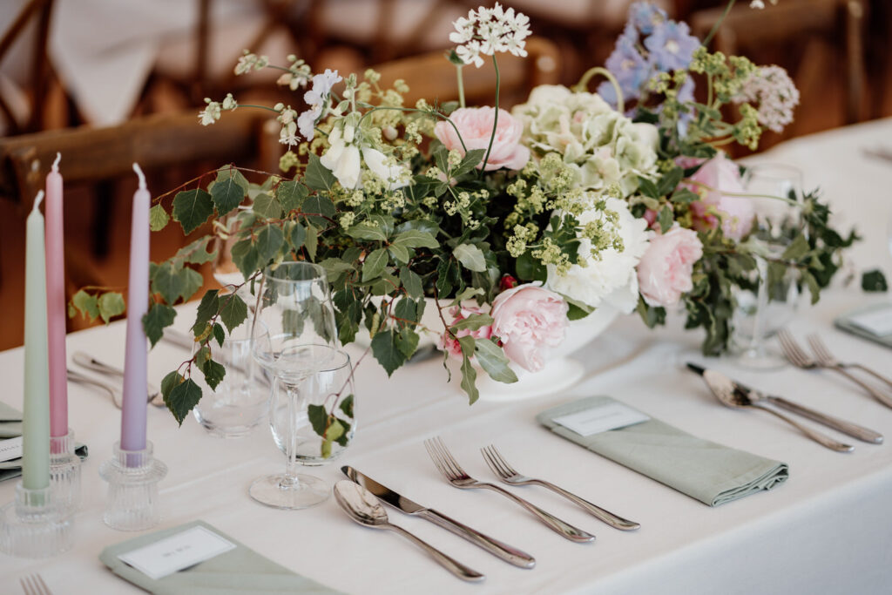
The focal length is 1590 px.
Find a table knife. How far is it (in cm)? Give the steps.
Location: (806, 411)
Edges: (688, 367), (882, 440)
Size in pixels = √((882 - 688)² + (440 - 367)²) = 207 px
Real size ≈ 19.4 cm
Depth = focal length × real size / size in pixels = 1590 × 19.4 / 207 = 149.0 cm
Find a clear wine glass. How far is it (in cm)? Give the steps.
Location: (293, 369)
Edges: (288, 507), (295, 262)
Size in pixels = √((295 - 288)² + (507 - 262)²) = 245 px
Real size ≈ 19.3 cm
Depth = focal length × real size / size in pixels = 1590 × 19.3 / 245 = 125.3 cm
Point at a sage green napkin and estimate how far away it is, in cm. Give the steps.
Location: (675, 456)
Edges: (537, 415), (784, 481)
Size in pixels = √((784 - 537)² + (481 - 415)²) = 256 px
Real size ≈ 22.4 cm
Depth = focal length × real size / size in pixels = 1590 × 22.4 / 256 = 139.1 cm
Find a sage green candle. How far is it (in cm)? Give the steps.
Location: (35, 359)
Edges: (35, 487), (37, 192)
Size in pixels = √((37 - 35)² + (487 - 192)²) = 295 px
Real size ≈ 21.8 cm
Depth = focal length × real size / size in pixels = 1590 × 21.8 / 295 = 117.5 cm
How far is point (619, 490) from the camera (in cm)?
136.0
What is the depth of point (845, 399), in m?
1.55
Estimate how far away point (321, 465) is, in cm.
137.5
